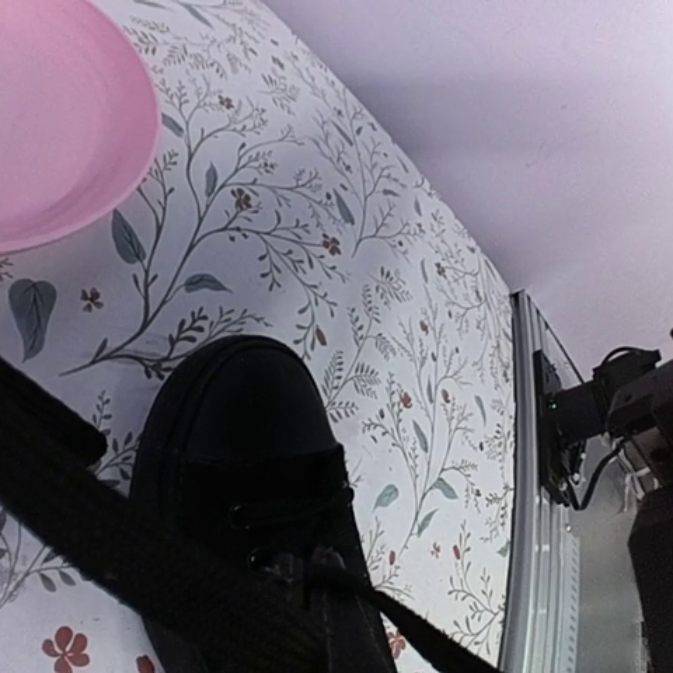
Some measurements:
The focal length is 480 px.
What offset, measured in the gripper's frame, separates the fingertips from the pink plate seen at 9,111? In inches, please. 5.4 left, then 4.0 up, then 5.4 forward
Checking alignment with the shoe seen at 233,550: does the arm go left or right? left
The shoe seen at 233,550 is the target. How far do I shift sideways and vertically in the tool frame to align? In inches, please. 0.9 left, then 1.4 down
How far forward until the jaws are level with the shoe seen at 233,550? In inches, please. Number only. 1.3
